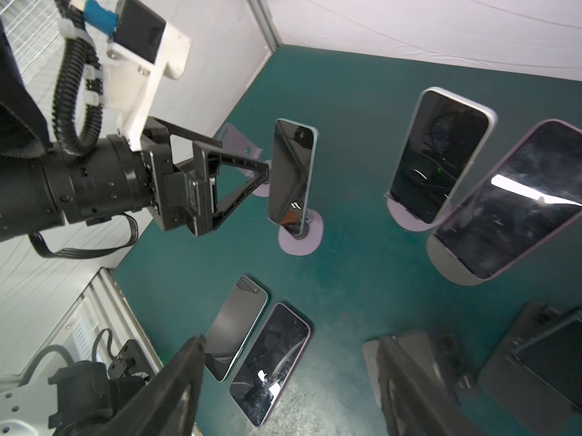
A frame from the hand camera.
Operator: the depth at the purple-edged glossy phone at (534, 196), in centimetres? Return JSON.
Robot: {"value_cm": 22.5}
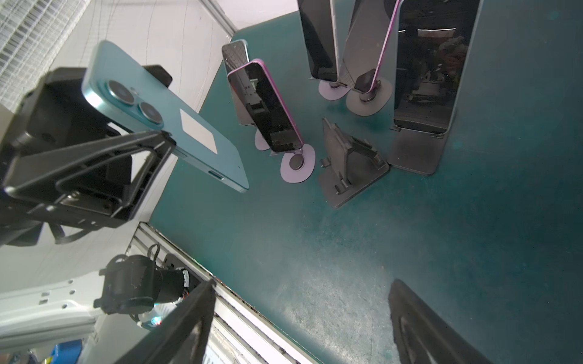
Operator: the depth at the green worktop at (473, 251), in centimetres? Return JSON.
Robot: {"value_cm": 25.1}
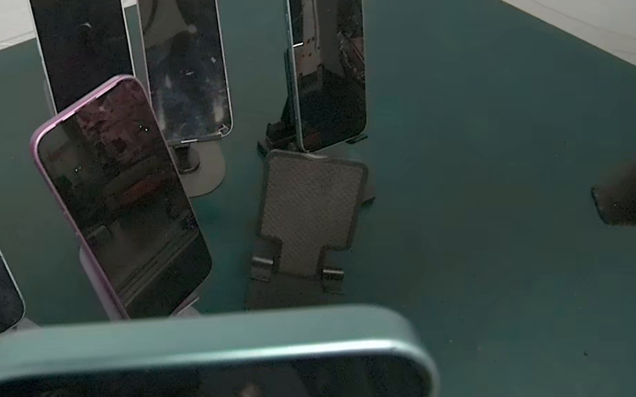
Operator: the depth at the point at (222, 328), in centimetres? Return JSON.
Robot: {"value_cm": 6.1}
